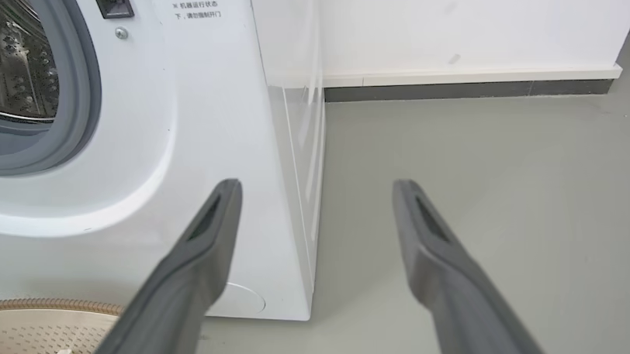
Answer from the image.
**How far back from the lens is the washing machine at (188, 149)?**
0.32 m

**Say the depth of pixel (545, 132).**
0.85 m

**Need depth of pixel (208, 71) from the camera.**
0.27 m

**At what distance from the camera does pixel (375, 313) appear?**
0.59 m

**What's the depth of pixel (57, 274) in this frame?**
0.51 m

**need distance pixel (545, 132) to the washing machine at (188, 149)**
0.81 m

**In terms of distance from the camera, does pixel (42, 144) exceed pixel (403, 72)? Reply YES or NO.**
NO

